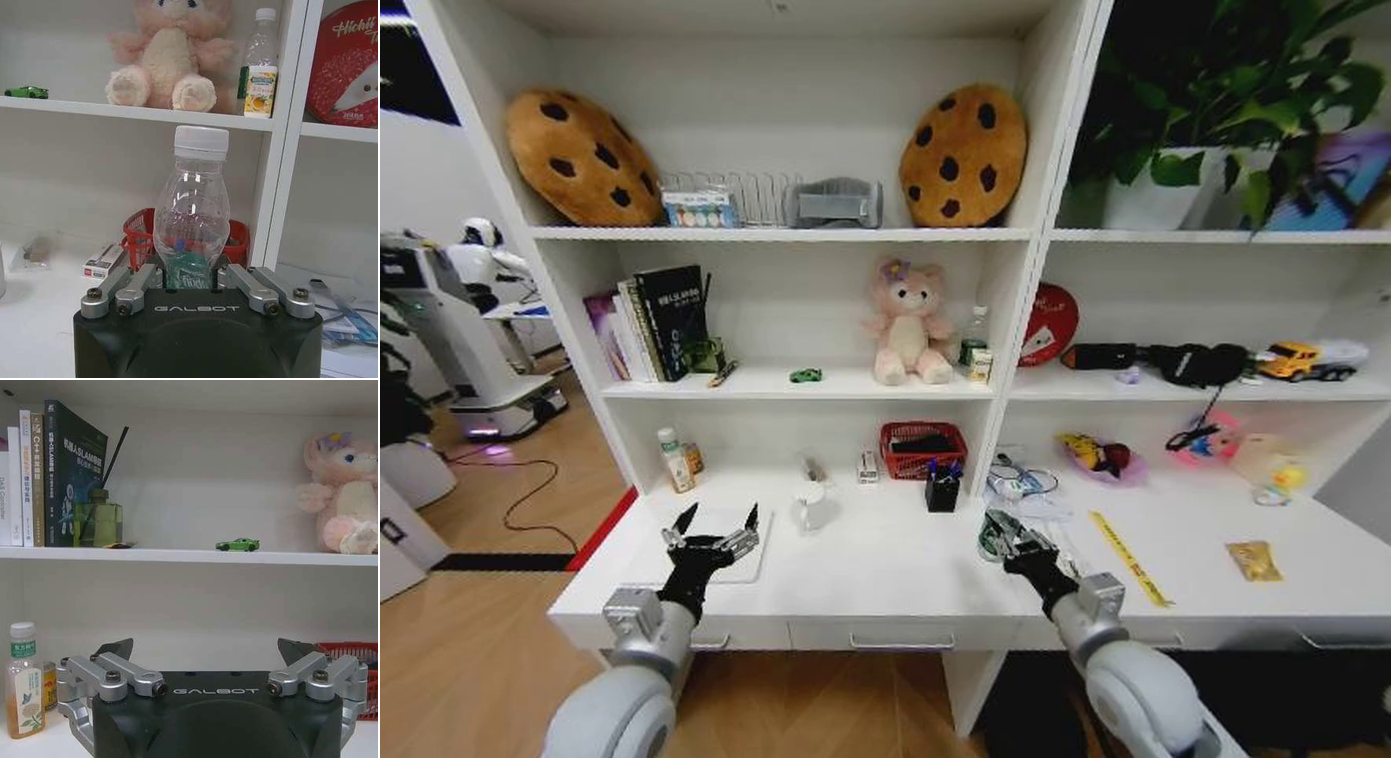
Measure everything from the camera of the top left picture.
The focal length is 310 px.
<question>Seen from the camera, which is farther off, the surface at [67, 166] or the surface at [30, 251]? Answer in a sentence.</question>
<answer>Comparing the surface at [30, 251] and the surface at [67, 166], the more distant object is the surface at [67, 166].</answer>
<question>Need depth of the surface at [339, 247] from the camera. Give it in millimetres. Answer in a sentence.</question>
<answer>The picture puts the surface at [339, 247] at a depth of 710 millimeters.</answer>
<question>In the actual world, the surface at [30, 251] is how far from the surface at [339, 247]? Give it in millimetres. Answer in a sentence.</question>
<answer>The vector from the surface at [30, 251] to the surface at [339, 247] has a length of 698 millimeters.</answer>
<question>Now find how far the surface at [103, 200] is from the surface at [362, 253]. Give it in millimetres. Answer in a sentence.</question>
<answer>The surface at [362, 253] and the surface at [103, 200] sit about 622 millimeters from each other.</answer>
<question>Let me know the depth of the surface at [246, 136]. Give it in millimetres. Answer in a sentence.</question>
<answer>The range from the camera to the surface at [246, 136] is 694 millimeters.</answer>
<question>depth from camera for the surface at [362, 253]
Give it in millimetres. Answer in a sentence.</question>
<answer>The distance between the lens and the surface at [362, 253] is 703 millimeters.</answer>
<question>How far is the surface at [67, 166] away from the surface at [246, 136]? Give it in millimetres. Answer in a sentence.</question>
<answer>In the real scene, the surface at [67, 166] and the surface at [246, 136] are separated by 453 millimeters, point to point.</answer>
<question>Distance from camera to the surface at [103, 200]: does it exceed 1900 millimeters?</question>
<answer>no</answer>
